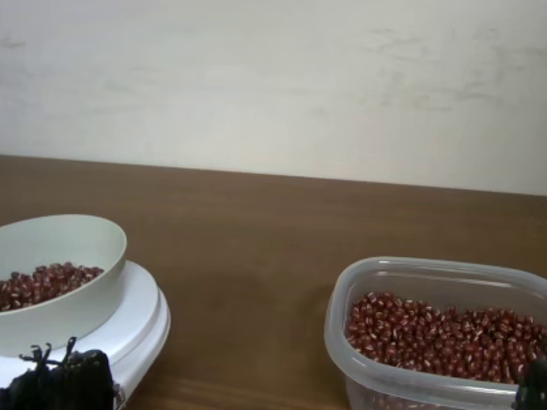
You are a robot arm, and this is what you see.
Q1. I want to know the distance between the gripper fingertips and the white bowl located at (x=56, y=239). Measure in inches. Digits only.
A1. 12.7

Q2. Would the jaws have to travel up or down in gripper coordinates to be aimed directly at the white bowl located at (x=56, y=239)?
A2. down

